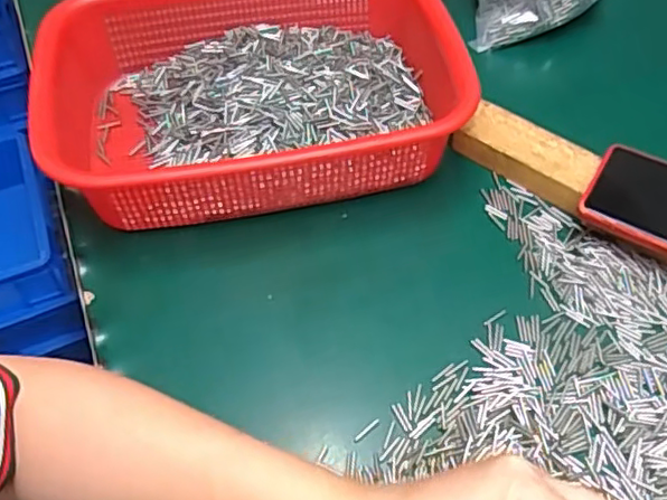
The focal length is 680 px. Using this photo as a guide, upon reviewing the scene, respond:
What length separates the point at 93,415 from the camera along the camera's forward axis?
32.7 cm

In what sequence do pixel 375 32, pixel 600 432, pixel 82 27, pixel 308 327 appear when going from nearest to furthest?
pixel 600 432 < pixel 308 327 < pixel 82 27 < pixel 375 32

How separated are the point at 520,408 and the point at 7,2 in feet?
3.522

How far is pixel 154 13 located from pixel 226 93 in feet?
0.312

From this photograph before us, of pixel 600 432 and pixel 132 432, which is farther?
pixel 600 432

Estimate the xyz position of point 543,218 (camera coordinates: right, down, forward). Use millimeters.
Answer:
(147, -22, 469)

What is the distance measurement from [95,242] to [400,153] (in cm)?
21.4

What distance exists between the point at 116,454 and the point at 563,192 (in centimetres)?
33.2

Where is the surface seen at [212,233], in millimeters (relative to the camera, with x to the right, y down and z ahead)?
(-83, -12, 470)

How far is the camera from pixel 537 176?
47.4 cm

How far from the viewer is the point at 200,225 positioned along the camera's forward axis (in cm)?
47.0

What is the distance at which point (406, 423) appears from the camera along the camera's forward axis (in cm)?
38.3

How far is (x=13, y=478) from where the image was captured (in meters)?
0.323

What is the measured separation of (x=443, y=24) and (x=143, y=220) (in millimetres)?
257

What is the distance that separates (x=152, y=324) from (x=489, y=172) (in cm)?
25.9

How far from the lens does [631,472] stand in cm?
35.9

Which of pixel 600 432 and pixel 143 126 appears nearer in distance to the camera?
pixel 600 432

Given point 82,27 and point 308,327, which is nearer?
point 308,327

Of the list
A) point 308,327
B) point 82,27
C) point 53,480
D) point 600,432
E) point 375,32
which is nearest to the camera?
point 53,480

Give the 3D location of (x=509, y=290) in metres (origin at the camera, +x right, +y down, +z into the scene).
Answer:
(0.114, 0.026, 0.434)

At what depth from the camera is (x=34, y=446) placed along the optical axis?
1.049 ft

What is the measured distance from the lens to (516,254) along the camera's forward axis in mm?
453

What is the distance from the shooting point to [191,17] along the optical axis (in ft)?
1.791
